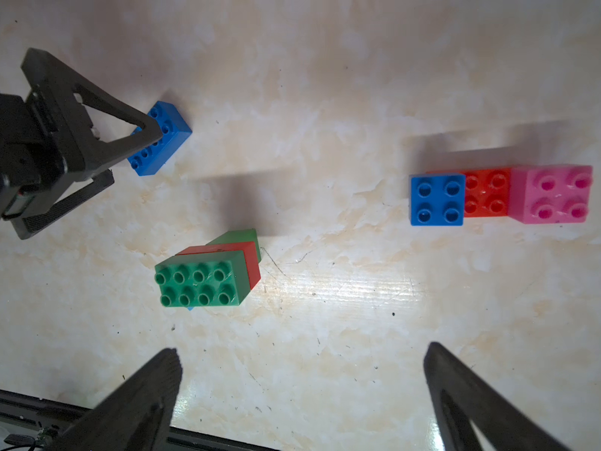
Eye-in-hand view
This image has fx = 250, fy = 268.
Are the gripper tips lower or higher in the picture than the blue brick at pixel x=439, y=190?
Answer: lower
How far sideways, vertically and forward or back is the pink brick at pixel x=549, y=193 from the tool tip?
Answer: right: 14.8 cm, up: 3.2 cm, forward: 8.1 cm
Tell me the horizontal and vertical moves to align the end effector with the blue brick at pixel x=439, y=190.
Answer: right: 8.9 cm, up: 2.9 cm
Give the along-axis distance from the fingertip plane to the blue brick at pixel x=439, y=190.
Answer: 9.5 cm
